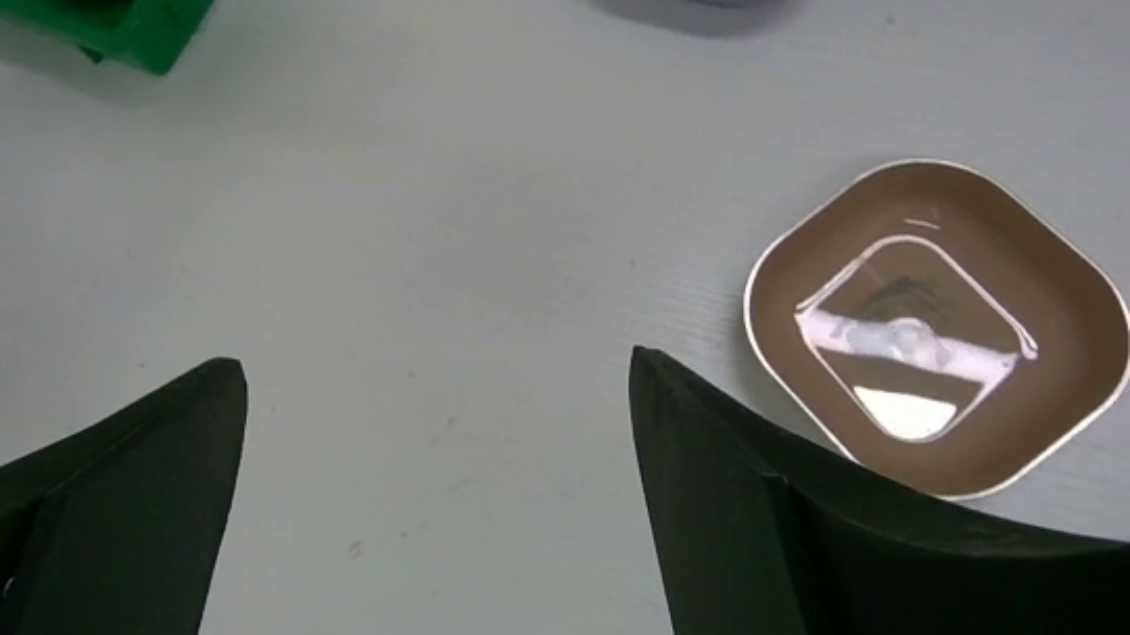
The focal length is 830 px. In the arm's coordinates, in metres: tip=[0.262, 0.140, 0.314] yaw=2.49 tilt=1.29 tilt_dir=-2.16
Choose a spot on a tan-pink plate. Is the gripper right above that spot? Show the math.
Tan-pink plate: pixel (947, 337)
Spot straight below the gripper: (587, 531)
Gap right in the picture ~ 0.180 m
Gap up in the picture ~ 0.083 m
Picture right, in the arm's axes = (cos(yaw), sin(yaw)) = (cos(2.49), sin(2.49)) = (-0.795, 0.606)
Picture up, in the arm's axes = (-sin(yaw), cos(yaw)) = (-0.606, -0.795)
Move = gap right * picture right + gap up * picture up = 0.180 * (-0.795, 0.606) + 0.083 * (-0.606, -0.795) = (-0.193, 0.043) m
New position = tip + move = (0.262, 0.140) + (-0.193, 0.043) = (0.069, 0.183) m
Distance to move = sqrt((-0.193)**2 + 0.043**2) = 0.198 m
Lined up (within 0.02 m)? 0.198 >= 0.02, so no
